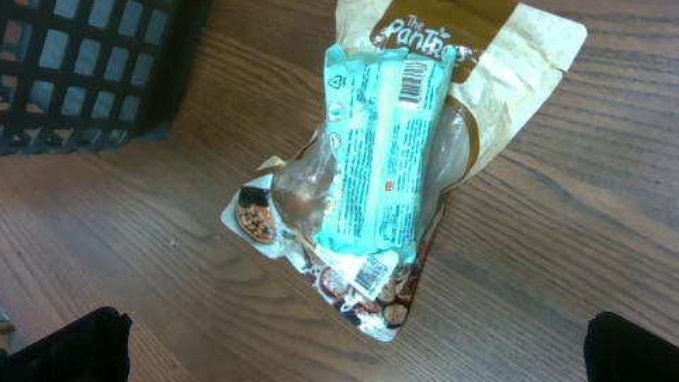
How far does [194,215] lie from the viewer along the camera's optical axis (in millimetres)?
416

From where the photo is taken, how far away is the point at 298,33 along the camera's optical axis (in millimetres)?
352

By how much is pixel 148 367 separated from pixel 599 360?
451mm

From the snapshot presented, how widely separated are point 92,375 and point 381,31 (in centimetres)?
24.2

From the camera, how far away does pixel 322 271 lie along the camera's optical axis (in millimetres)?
304

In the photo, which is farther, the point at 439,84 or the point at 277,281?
the point at 277,281

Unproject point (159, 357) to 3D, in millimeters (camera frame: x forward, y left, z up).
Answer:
(442, 167, -155)

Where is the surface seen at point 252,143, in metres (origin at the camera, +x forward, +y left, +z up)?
(0.379, 0.071, 0.039)

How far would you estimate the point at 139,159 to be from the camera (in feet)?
1.514

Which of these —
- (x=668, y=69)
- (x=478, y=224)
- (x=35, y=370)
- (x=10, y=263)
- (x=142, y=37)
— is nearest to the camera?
(x=35, y=370)

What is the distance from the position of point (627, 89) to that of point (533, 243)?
9.8 cm

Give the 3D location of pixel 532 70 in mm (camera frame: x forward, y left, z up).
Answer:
(249, -110, 68)

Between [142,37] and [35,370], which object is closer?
[35,370]

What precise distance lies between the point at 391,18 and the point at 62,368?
25.2 cm

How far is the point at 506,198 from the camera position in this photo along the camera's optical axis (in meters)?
0.266

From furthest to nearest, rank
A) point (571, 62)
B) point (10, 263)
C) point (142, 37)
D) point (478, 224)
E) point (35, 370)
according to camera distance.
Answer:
point (10, 263), point (142, 37), point (478, 224), point (571, 62), point (35, 370)

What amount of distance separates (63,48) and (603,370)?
0.355 meters

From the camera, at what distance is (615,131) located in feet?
0.768

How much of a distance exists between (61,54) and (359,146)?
22.0cm

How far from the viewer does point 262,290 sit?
1.221ft

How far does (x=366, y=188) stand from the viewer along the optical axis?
254 mm

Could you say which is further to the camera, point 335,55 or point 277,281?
point 277,281

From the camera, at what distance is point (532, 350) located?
0.259m
